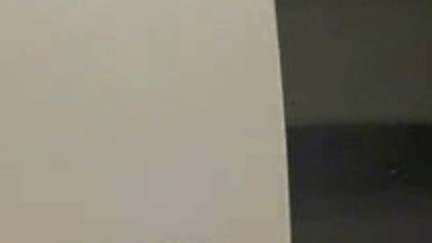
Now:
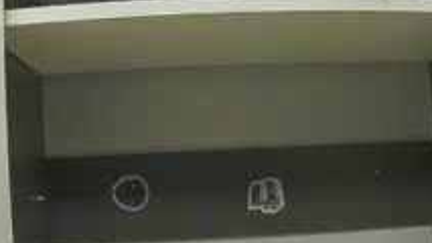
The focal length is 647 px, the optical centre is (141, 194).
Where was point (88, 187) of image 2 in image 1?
out of view
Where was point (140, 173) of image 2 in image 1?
hidden
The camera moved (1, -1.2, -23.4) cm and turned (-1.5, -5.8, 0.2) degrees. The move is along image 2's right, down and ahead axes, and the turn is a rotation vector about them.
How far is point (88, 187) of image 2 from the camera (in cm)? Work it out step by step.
Same point in image 1: out of view, so can't triangulate
Estimated depth ≈ 70.3 cm
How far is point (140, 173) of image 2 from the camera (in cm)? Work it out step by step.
Same point in image 1: hidden, so can't triangulate
Estimated depth ≈ 70.1 cm
